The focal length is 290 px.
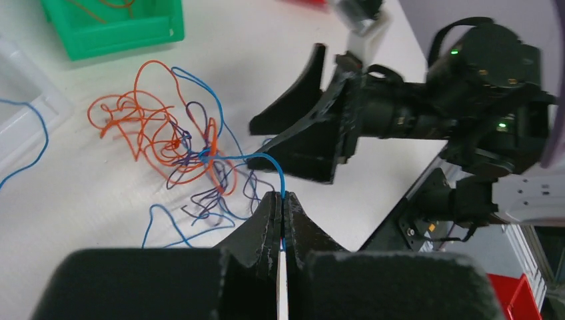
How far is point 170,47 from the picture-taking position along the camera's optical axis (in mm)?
354

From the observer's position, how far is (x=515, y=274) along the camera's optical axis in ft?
2.42

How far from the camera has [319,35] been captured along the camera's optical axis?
1.628 ft

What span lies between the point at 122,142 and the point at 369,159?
0.39 m

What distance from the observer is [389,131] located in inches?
10.86

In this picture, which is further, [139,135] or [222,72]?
[222,72]

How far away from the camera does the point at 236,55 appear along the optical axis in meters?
0.40

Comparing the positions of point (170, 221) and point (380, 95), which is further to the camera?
point (170, 221)

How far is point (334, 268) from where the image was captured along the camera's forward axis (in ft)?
0.11

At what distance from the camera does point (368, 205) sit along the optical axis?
499 millimetres

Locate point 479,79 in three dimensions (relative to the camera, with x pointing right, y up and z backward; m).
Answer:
(0.143, 0.062, -0.212)

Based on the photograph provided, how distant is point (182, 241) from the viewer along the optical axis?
32.9cm

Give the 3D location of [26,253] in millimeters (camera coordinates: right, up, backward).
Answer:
(-234, -81, -257)

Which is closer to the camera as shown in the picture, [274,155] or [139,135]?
[274,155]

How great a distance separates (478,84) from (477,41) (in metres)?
0.03

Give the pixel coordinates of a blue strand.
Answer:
(274, 163)

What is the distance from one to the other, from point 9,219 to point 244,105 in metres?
0.27

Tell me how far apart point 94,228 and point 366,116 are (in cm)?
28.8
